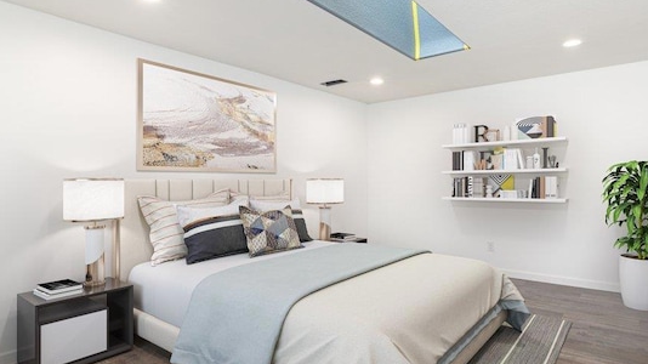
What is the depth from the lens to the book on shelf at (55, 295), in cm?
238.3
